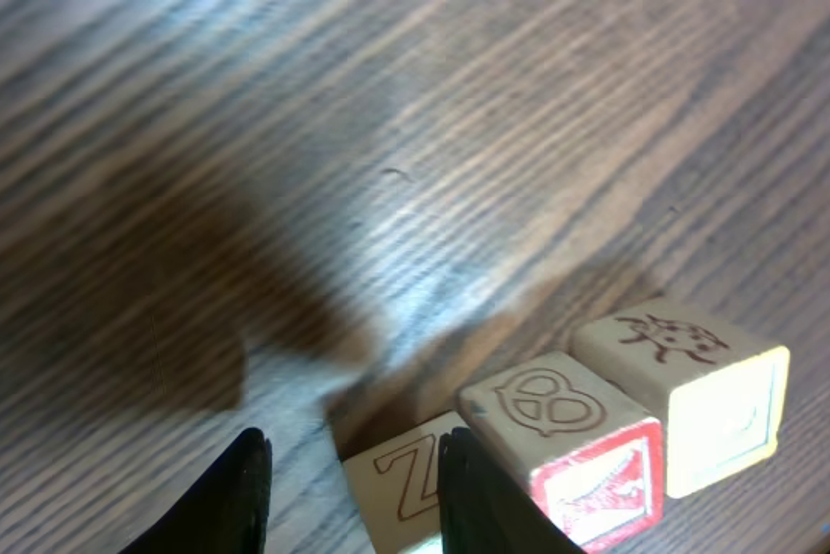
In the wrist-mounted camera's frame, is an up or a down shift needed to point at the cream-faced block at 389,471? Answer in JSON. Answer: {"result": "down"}
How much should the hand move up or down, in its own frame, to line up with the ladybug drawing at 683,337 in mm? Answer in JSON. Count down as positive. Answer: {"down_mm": -12}
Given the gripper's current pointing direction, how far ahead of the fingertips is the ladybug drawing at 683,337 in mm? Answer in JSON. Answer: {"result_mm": 23}
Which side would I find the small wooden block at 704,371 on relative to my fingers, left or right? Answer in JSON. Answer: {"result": "right"}
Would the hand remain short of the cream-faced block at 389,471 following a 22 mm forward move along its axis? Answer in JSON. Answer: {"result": false}
